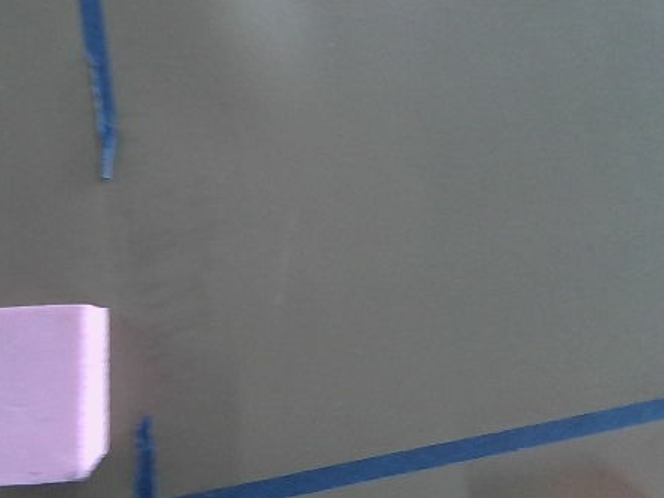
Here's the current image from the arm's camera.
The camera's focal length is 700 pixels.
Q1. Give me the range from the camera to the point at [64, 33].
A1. 31.0 cm

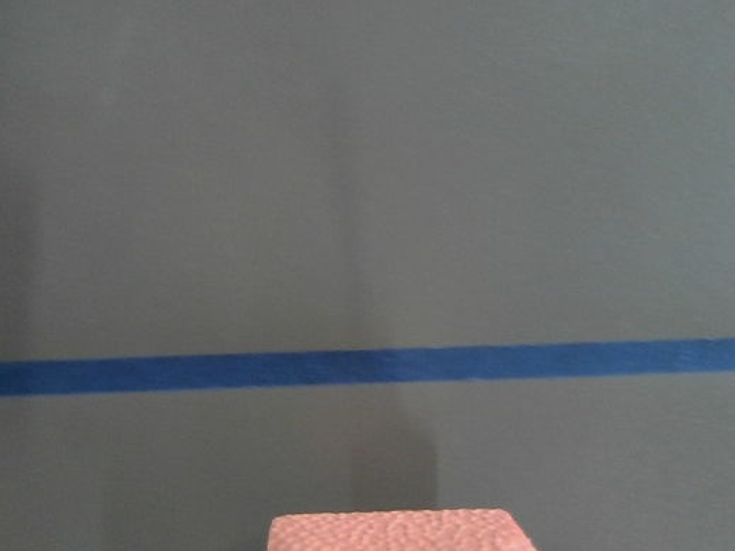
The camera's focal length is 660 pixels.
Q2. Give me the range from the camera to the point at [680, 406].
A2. 20.2 cm

